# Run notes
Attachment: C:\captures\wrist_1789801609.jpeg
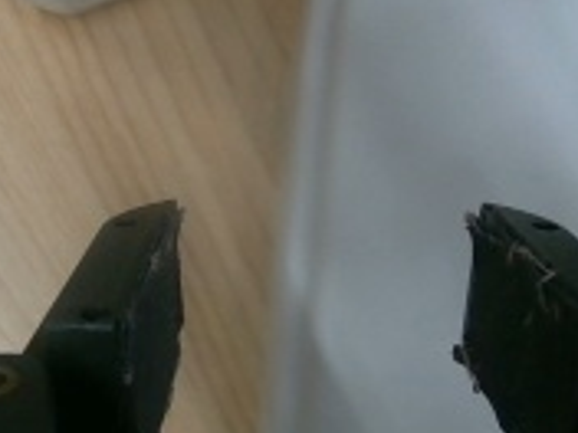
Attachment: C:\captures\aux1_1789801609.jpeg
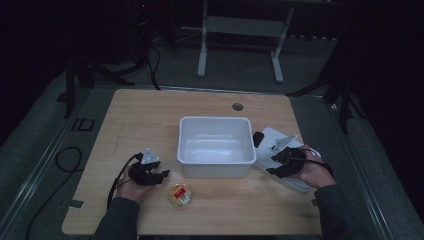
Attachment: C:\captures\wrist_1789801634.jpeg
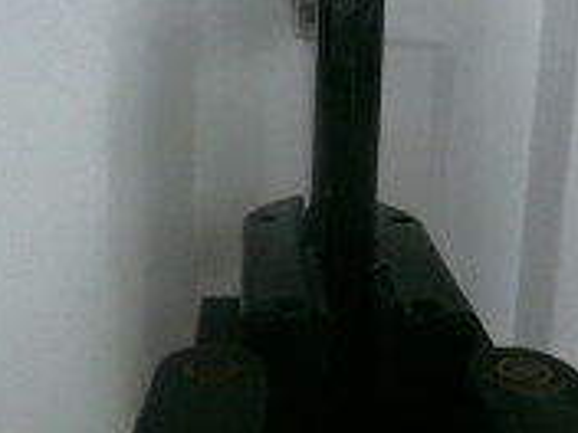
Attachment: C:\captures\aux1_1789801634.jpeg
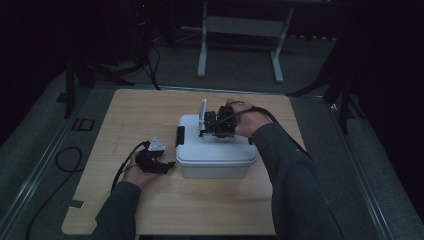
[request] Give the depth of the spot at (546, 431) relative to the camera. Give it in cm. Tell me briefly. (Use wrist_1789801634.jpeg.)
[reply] 6.6 cm from the camera.
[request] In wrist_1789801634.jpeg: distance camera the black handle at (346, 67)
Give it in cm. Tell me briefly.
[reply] Somewhere near 8.5 cm.
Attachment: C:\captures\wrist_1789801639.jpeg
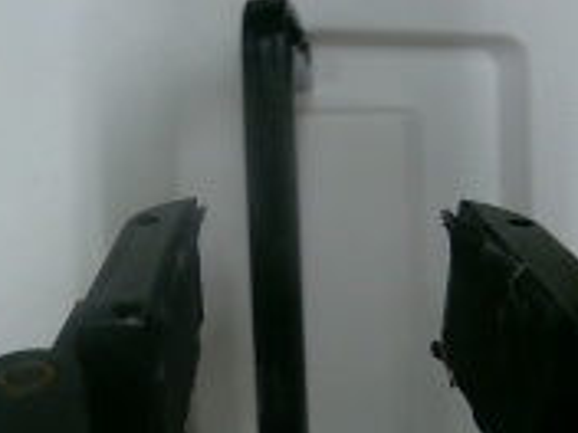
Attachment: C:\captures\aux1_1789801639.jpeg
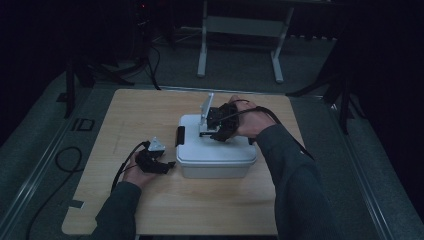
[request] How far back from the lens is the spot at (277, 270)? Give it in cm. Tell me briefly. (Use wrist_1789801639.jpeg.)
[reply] 8.8 cm.
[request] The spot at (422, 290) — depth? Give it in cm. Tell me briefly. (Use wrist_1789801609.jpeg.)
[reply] Around 14.7 cm.
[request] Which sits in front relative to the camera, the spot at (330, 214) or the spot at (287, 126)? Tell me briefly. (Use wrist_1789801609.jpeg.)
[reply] The spot at (330, 214) is the nearer one.
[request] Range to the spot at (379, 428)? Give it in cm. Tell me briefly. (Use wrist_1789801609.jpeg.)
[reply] It's roughly 14.2 cm from the lens.
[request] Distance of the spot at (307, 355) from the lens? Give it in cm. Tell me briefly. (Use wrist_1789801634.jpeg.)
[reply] 7.9 cm from the camera.
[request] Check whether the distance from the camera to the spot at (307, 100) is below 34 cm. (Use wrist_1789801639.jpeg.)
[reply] yes
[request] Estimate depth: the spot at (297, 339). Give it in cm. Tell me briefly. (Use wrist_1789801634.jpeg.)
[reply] Maybe 7.9 cm.
